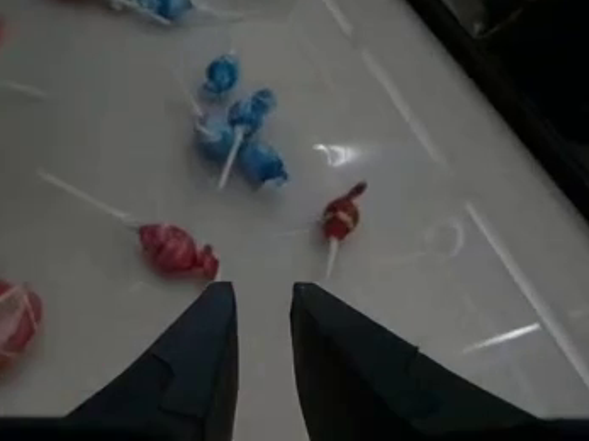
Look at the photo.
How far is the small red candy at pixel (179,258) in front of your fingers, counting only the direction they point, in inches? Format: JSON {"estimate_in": 5.0}
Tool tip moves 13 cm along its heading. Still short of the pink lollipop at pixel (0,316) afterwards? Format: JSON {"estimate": false}
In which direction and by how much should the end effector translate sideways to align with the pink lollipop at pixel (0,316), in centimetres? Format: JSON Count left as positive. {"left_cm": 8.6}
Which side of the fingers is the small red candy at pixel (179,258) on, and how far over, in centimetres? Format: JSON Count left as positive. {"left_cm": 2.7}
